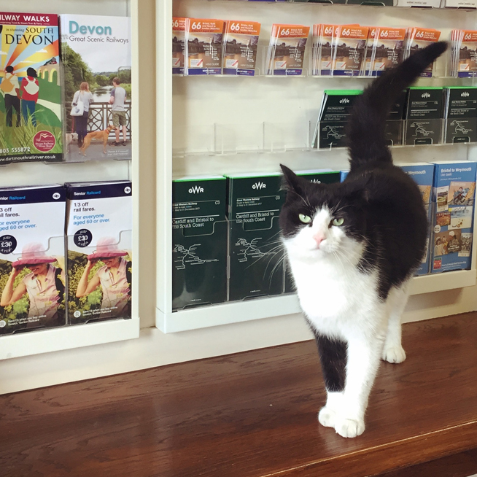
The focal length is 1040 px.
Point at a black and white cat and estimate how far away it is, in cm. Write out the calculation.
Location: (358, 251)
Edge pixels: (337, 429), (384, 72)
Apparent size = √((384 − 337)² + (429 − 72)²) = 360 px
Actual size ≈ 45.4 cm
Distance from the camera = focal length × actual size / apparent size = 1040 × 45.4 / 360 = 131.2 cm
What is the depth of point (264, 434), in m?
1.314
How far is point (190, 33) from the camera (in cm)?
143.1
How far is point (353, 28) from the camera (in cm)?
154.9
